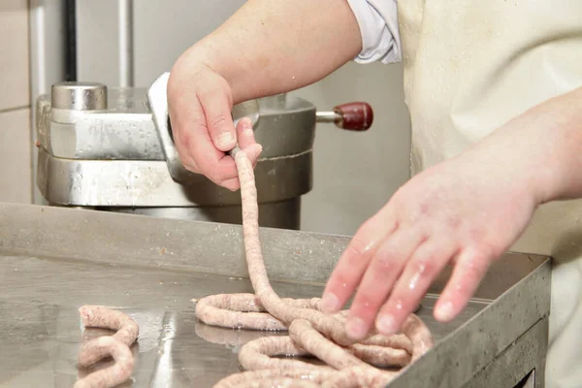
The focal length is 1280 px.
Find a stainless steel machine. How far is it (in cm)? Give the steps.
Pixel: (149, 167)
Endpoints: (39, 149), (365, 129)
Apparent size = sqrt((365 - 39)**2 + (149 - 129)**2) = 327 px
Real size ~ 36.0 cm
Distance from the camera = focal length * real size / apparent size = 1280 * 36.0 / 327 = 140.9 cm
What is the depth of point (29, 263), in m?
1.271
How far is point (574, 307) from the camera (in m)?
1.151
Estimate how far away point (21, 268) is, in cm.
125.6
